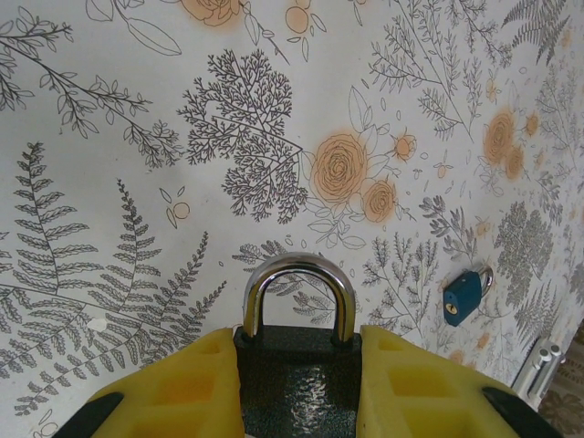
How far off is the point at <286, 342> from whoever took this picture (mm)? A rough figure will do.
84 mm.
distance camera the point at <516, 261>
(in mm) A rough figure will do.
373 mm.
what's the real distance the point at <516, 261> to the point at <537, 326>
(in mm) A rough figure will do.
156 mm.
